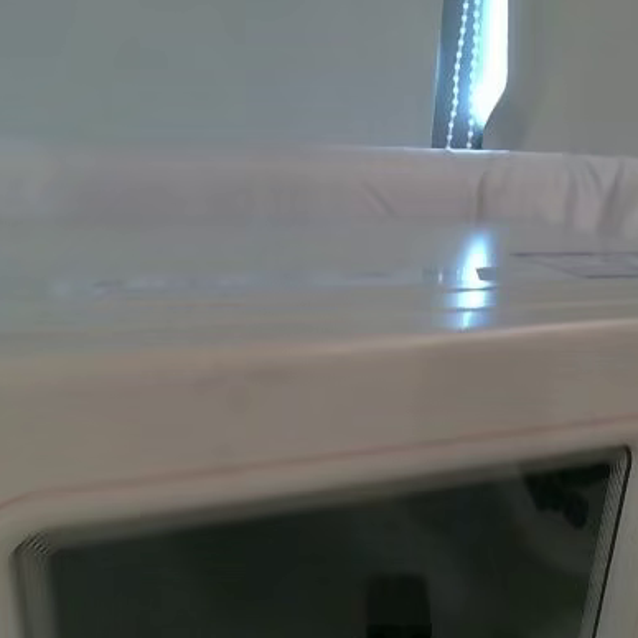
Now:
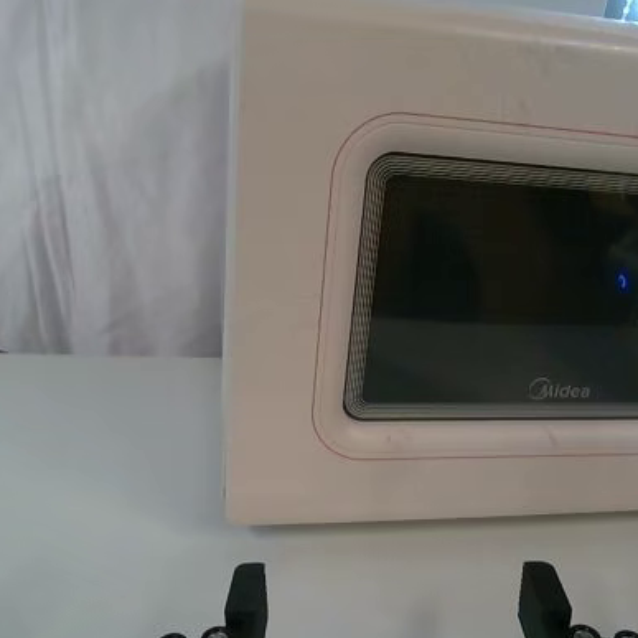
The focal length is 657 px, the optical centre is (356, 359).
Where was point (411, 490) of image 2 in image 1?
out of view
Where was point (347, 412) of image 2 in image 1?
out of view
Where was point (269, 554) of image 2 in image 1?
out of view
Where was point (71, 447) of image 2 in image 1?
out of view
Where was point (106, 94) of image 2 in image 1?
out of view
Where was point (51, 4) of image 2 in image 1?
out of view
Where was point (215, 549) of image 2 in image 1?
out of view
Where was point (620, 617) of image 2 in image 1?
out of view
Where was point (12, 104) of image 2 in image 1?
out of view
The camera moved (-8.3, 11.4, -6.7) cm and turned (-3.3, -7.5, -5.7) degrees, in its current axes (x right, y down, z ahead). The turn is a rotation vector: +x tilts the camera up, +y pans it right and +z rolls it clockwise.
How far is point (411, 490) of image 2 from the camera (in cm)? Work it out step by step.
Match in image 1: out of view, so can't triangulate
Estimated depth ~ 33.7 cm
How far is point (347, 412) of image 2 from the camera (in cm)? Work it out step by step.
Match in image 1: out of view, so can't triangulate
Estimated depth ~ 31.5 cm
